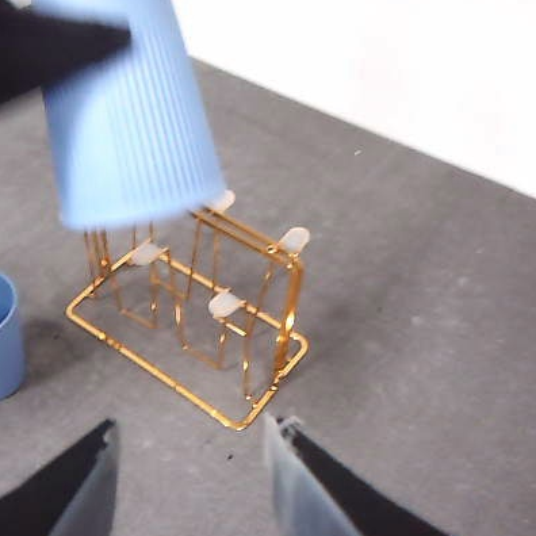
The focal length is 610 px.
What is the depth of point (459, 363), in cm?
61.1
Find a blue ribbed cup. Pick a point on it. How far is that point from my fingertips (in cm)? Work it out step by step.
Where the fingertips would meet: pixel (207, 462), depth ≈ 12.3 cm
Blue ribbed cup: pixel (136, 161), depth ≈ 25.9 cm
Forward = object depth - fingertip depth = 25.9 - 12.3 = 13.6 cm
Right of the fingertips ≈ -2.9 cm
Down from the fingertips ≈ -9.5 cm
Straight-line distance = √(forward² + right² + down²) = √(13.6² + (-2.9)² + (-9.5)²) = 16.8 cm
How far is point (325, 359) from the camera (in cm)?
60.8
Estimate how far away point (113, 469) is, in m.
0.119
